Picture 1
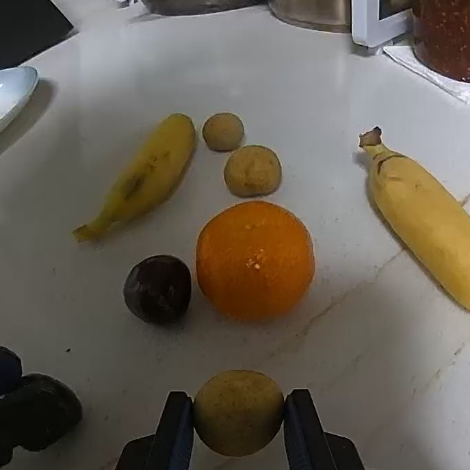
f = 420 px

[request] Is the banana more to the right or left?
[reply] right
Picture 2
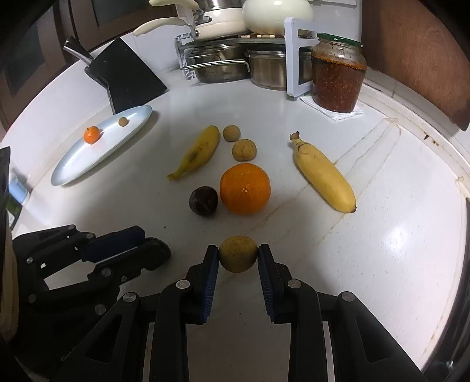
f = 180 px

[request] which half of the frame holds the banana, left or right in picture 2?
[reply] right
